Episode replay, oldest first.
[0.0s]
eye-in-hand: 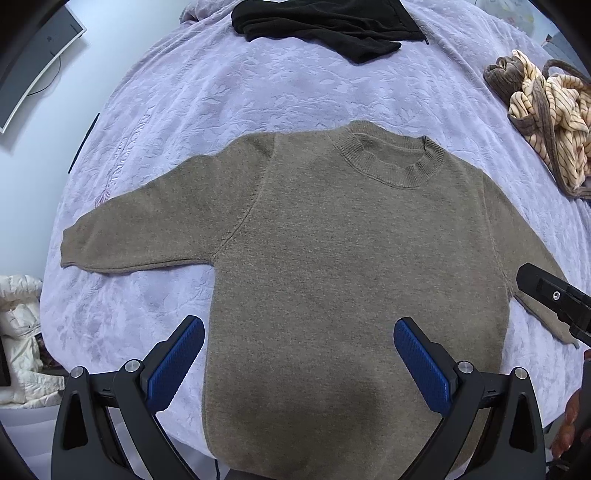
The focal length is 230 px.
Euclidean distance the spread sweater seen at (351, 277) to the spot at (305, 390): 136 mm.
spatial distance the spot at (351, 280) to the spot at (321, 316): 51 mm.
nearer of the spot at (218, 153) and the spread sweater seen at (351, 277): The spread sweater seen at (351, 277).
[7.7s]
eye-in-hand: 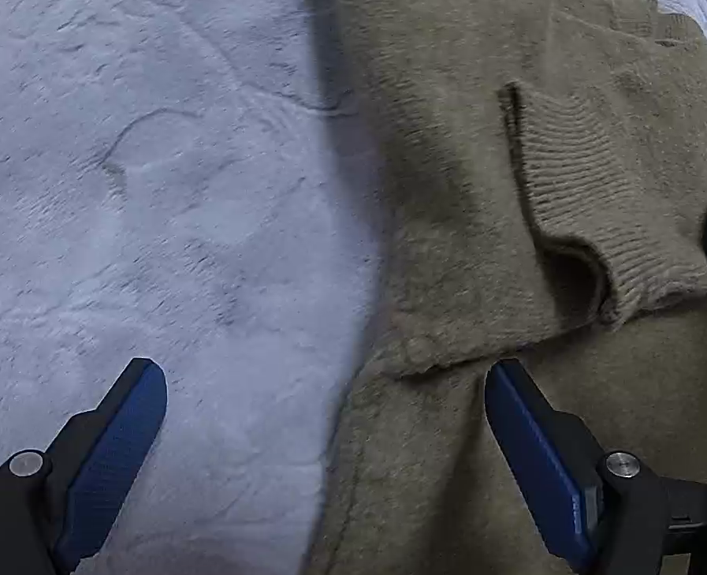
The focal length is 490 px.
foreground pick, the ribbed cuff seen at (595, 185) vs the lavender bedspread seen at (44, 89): The lavender bedspread.
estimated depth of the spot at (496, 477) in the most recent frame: 131 mm.
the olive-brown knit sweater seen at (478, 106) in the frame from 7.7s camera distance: 132 mm.
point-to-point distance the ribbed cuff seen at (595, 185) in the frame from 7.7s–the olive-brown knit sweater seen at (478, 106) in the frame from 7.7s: 50 mm.
